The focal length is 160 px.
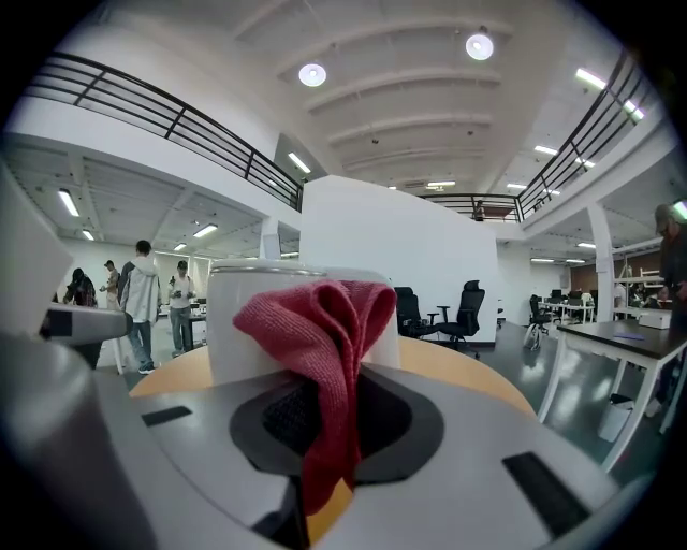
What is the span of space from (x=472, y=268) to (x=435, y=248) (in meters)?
0.770

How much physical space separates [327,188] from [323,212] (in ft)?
2.030

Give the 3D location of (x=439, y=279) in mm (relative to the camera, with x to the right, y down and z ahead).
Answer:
(1762, -64, 2609)

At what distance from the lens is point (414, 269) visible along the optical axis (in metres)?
2.776

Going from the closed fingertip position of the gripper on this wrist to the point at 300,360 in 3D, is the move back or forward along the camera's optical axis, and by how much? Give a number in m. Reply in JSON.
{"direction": "back", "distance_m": 0.035}

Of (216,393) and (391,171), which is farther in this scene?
(391,171)

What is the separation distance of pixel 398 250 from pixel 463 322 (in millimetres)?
1654

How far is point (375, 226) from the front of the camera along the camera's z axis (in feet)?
10.076

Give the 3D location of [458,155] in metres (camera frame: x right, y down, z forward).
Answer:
(4.591, -4.946, 4.459)

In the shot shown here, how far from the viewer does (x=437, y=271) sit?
263.4cm

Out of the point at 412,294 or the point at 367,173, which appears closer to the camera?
the point at 412,294

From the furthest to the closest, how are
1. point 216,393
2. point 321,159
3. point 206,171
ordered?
point 321,159 → point 206,171 → point 216,393

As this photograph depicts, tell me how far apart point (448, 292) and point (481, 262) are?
85.3cm

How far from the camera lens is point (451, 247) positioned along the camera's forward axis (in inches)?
100.89

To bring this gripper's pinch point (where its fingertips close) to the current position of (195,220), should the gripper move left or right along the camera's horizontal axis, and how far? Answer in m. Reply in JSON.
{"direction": "left", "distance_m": 3.516}

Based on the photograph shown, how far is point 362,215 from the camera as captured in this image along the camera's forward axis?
3.172 meters

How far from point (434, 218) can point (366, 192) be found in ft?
4.825

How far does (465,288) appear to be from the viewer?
2.330 meters

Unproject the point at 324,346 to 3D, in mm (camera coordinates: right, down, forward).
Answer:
(-7, 29, 72)

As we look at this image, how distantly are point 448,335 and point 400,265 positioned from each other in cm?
145.0

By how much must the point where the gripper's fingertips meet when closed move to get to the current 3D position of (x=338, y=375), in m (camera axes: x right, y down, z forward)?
(0.006, -0.009, -0.034)

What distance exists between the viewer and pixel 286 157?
4568mm

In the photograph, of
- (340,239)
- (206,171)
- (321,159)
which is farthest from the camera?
(321,159)

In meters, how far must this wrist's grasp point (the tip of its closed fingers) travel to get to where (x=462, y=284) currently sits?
3.195

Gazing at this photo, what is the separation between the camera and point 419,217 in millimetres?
2775

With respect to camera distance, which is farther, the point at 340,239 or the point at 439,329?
the point at 340,239

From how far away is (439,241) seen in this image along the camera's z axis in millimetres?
2640
